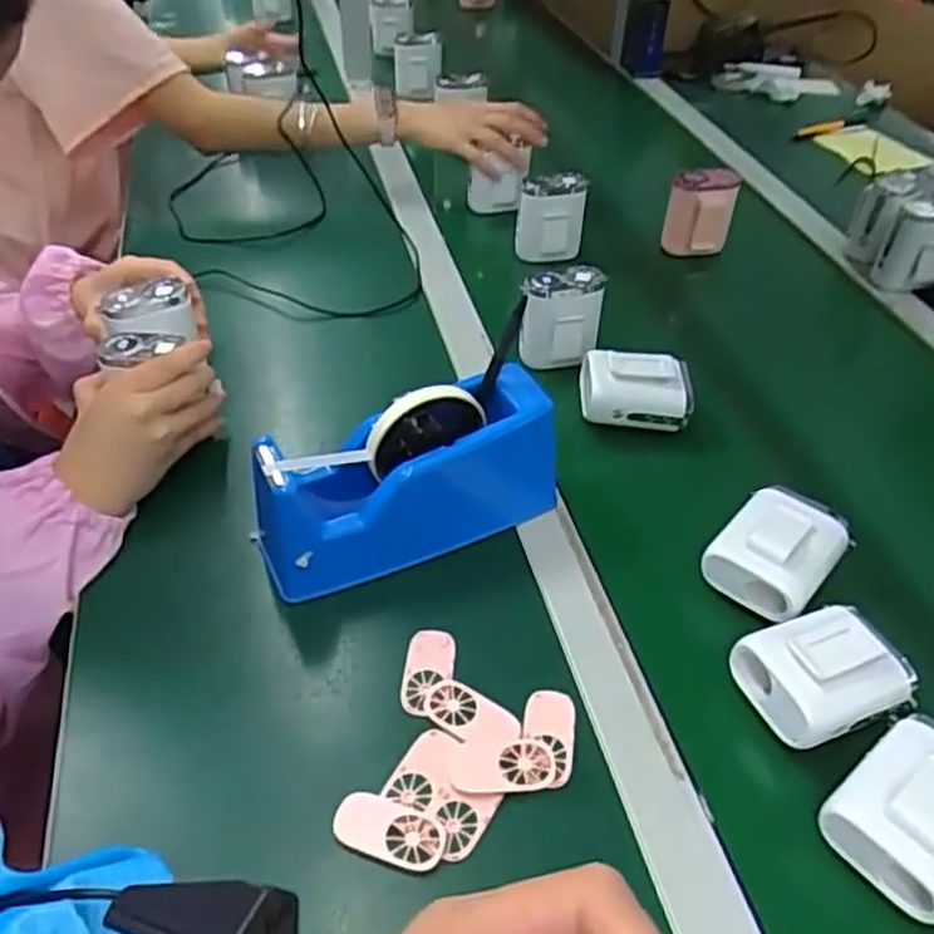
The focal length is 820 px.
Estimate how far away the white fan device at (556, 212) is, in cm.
83.6
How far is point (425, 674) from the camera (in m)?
0.490
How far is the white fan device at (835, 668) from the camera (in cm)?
47.0
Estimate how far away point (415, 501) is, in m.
0.509
